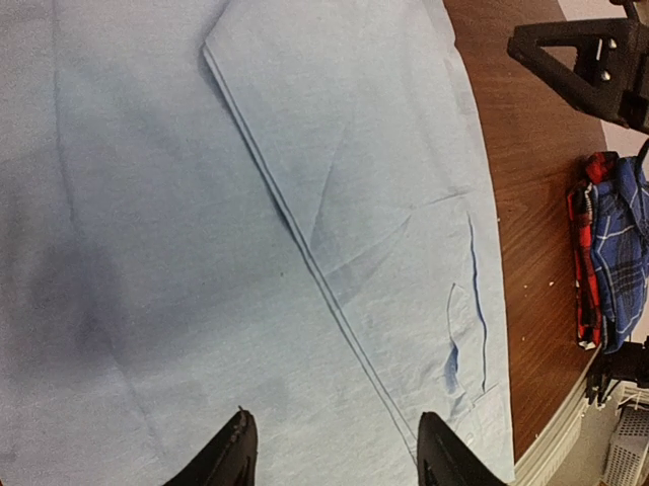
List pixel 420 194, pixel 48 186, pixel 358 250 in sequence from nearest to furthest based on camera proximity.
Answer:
pixel 48 186 < pixel 358 250 < pixel 420 194

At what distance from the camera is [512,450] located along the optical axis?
288 mm

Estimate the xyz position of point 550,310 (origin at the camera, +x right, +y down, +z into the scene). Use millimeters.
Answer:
(230, 61, 309)

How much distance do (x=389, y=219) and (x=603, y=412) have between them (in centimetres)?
66.2

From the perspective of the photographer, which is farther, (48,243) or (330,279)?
(330,279)

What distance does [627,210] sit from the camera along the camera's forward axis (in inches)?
12.31

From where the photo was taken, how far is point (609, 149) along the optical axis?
463mm

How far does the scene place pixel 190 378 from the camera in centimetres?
13.7

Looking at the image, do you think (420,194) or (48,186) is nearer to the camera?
(48,186)

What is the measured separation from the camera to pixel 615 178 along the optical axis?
0.327m

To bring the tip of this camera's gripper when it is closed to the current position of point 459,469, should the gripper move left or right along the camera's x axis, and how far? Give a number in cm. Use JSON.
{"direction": "right", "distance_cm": 2.7}

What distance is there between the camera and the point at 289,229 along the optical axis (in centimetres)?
16.0

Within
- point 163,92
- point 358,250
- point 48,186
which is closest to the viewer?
point 48,186

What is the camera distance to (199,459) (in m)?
0.064

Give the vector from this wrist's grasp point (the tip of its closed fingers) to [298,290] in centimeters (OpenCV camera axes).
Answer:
(-1.8, -3.5, 7.0)

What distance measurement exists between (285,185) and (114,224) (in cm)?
8.0

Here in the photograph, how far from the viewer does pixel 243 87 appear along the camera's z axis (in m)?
0.146

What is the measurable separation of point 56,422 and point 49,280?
0.064 meters

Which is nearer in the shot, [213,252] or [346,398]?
[213,252]

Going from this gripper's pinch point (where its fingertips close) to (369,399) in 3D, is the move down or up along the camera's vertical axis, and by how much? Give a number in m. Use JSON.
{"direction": "down", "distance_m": 0.032}

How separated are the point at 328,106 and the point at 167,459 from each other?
0.639 ft

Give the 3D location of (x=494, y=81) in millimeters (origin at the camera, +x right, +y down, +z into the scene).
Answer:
(149, -159, 264)

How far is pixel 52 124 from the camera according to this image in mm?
107

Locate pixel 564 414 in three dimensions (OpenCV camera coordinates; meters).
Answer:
(0.315, 0.220, 0.356)

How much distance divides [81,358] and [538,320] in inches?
14.34

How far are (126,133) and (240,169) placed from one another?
5.5 centimetres

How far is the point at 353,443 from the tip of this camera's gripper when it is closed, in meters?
0.106
